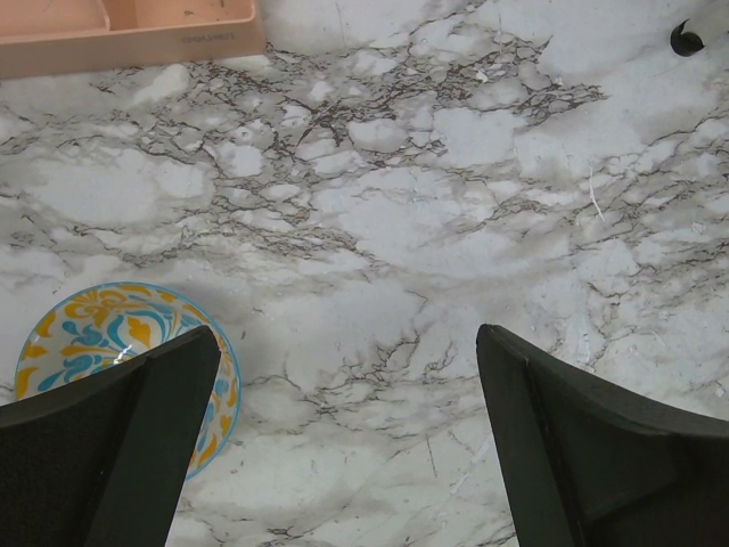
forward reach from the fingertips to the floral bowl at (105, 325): 7.5 centimeters
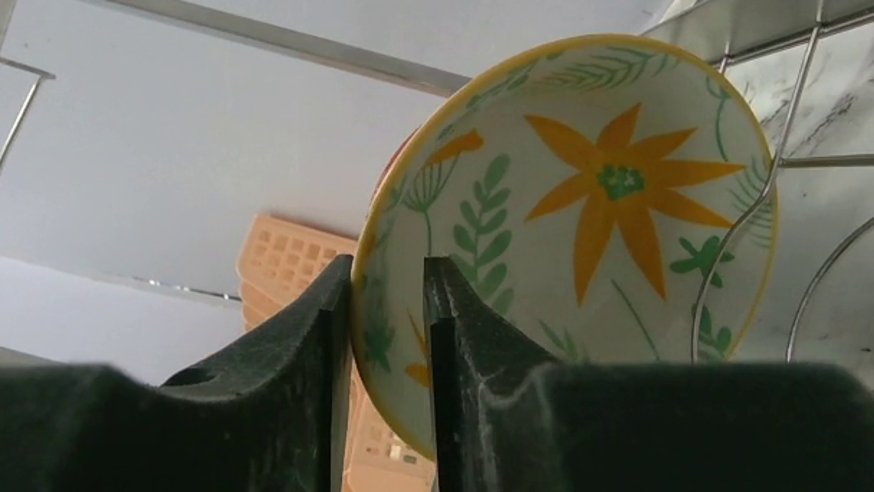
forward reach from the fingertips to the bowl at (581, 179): 3.5 centimeters
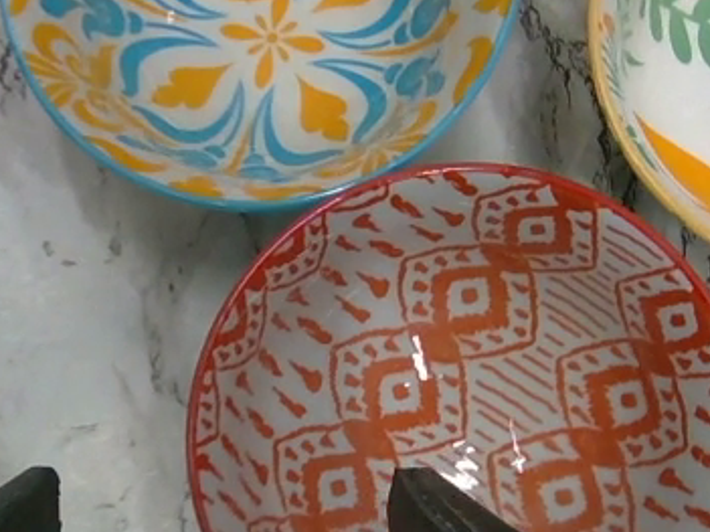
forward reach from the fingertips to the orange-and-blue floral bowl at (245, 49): 13.4 centimeters
